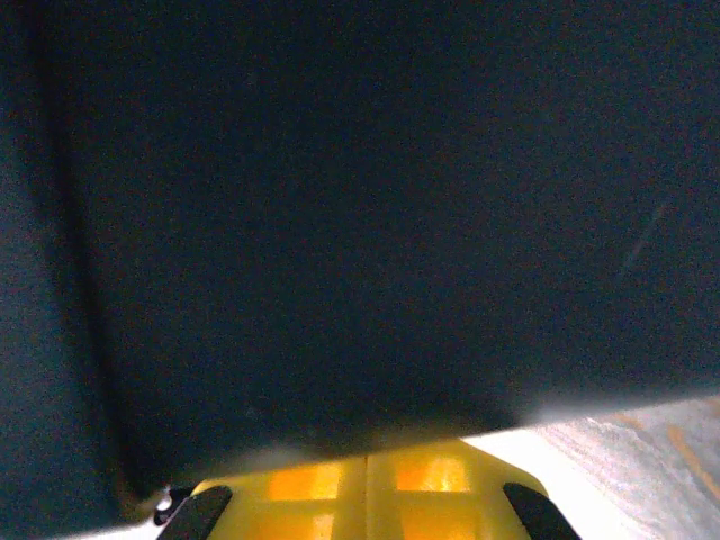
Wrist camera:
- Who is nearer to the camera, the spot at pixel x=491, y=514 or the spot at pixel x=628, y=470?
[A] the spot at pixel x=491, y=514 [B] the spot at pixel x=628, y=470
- A
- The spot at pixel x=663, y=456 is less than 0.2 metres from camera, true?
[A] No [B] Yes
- B
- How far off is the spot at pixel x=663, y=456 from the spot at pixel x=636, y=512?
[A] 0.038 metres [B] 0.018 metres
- B
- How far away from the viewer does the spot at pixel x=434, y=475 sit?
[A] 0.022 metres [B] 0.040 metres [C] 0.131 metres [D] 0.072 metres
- D
